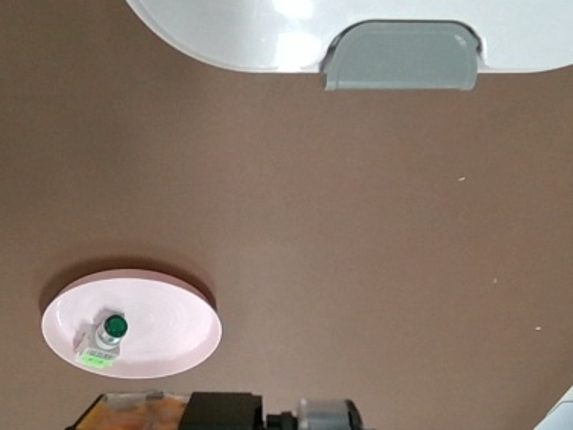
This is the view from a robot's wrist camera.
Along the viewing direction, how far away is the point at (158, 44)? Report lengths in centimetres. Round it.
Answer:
Close to 40 cm.
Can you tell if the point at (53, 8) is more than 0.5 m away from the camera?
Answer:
nope
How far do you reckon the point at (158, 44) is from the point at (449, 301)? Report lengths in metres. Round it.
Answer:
It's about 0.42 m.
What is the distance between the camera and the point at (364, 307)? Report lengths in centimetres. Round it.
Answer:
It's roughly 64 cm from the lens.
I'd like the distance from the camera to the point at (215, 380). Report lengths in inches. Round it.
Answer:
About 28 in from the camera.
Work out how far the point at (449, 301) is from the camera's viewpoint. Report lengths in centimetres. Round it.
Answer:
65 cm.
